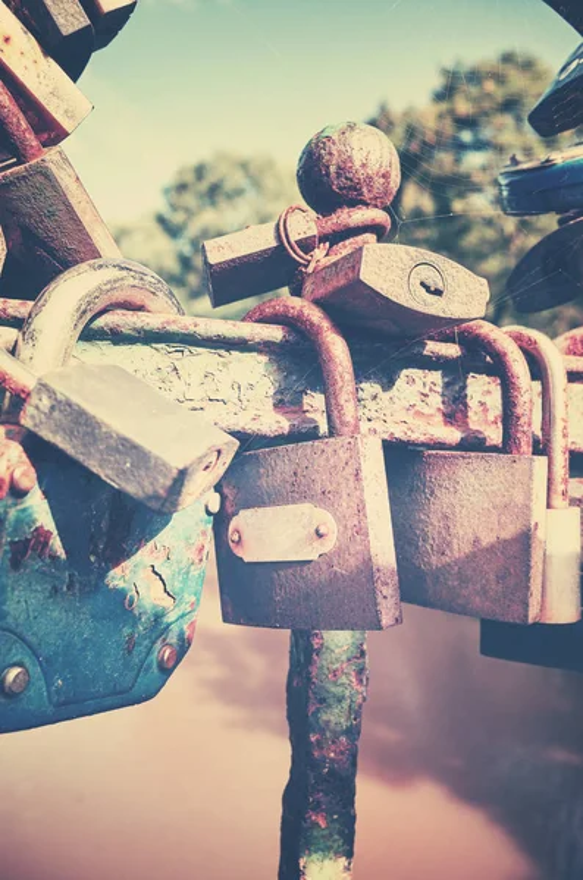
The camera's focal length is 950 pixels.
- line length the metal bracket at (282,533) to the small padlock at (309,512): 0.011 m
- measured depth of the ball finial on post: 0.291 m
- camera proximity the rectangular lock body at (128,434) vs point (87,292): the rectangular lock body at (128,434)
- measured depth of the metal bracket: 0.252 m
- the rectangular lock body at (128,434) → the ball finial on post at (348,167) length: 0.134 m
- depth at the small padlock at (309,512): 0.245 m
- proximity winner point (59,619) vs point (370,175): point (59,619)
